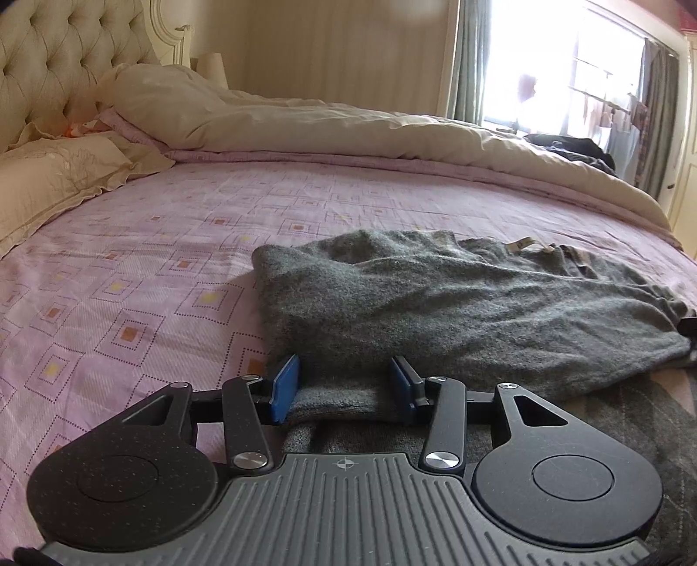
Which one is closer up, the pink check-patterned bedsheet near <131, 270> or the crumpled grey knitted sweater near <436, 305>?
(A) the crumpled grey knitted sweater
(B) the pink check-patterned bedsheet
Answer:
A
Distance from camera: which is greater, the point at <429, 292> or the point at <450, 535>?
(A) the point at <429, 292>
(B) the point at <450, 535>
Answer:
A
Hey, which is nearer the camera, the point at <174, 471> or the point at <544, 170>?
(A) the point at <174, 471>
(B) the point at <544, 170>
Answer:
A
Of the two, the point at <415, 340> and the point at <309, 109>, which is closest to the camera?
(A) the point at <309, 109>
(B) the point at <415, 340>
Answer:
B
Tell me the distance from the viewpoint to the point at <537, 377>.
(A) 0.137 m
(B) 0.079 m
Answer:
A
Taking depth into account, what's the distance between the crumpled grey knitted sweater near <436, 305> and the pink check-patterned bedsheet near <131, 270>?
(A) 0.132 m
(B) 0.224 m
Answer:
B
